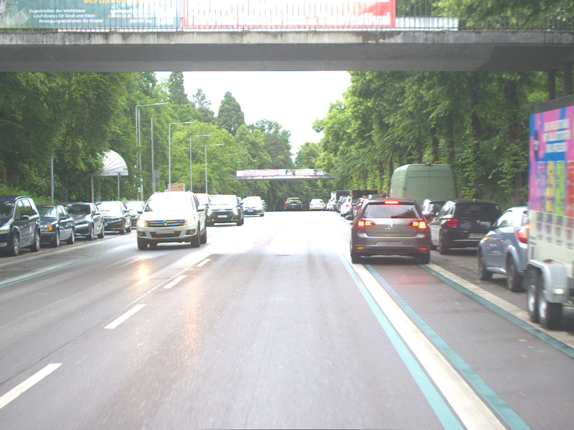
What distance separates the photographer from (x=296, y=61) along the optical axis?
98.8ft

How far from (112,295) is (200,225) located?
1732 cm

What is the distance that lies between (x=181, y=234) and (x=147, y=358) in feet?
80.6

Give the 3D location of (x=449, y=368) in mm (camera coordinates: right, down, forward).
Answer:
(1431, 1343, 10807)

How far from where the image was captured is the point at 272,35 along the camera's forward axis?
94.7ft

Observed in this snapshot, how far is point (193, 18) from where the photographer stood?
29.0 meters

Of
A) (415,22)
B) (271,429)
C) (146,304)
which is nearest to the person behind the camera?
(271,429)

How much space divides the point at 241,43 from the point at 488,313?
564 inches

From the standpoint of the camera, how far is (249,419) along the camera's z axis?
8.44 m

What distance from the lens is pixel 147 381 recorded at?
10.1 m

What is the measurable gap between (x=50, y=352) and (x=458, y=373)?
402 cm

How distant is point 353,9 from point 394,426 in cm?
2168

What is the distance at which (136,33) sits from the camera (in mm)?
28943

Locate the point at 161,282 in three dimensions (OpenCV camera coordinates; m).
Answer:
(-2.13, 1.15, 20.91)

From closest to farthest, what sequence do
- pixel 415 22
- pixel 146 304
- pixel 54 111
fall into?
pixel 146 304, pixel 415 22, pixel 54 111

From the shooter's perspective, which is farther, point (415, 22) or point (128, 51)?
point (415, 22)

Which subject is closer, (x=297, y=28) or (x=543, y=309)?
(x=543, y=309)

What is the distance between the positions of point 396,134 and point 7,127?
32.8m

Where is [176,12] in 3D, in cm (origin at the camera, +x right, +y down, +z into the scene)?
(-260, -477, 2899)

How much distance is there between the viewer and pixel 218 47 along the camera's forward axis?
29.0 metres

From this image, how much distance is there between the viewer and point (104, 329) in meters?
13.8

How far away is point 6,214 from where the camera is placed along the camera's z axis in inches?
1476

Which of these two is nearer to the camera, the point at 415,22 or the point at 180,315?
the point at 180,315
